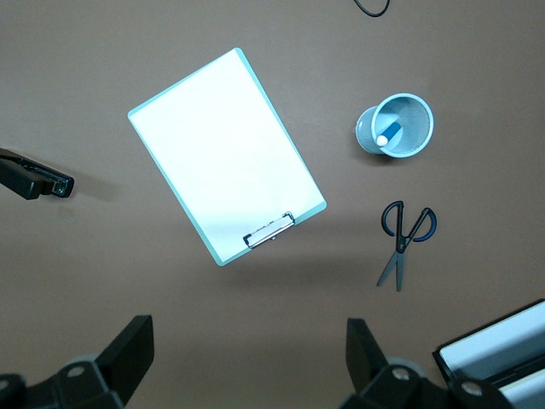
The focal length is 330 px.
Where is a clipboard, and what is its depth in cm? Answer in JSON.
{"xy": [213, 132], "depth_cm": 56.0}
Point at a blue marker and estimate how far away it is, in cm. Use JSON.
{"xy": [392, 129], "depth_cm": 49.7}
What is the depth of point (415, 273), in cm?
59.2
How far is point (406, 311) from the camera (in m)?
0.601
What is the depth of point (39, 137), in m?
0.562
